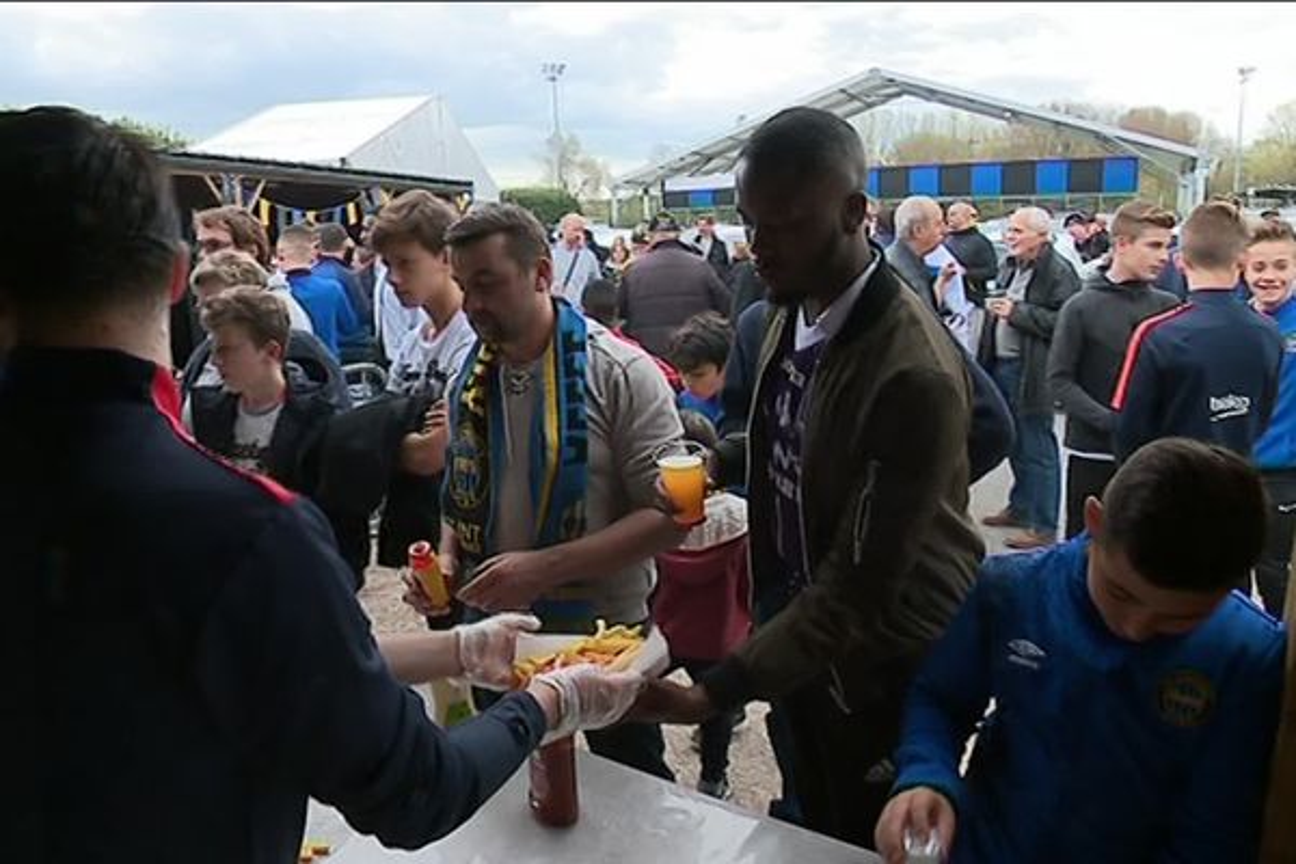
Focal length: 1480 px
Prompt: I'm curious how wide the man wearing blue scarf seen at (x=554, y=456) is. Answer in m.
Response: The man wearing blue scarf seen at (x=554, y=456): about 0.4 m.

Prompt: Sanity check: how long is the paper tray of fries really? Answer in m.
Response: It measures roughly 0.2 m.

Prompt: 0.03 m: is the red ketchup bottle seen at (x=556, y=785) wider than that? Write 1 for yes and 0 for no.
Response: 1

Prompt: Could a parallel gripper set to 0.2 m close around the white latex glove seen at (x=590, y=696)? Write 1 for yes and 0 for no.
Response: 1

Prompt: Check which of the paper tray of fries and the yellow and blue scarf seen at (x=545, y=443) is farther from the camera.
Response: The yellow and blue scarf is the farther one.

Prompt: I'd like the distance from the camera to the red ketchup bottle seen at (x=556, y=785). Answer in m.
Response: Estimated at 2.1 m.

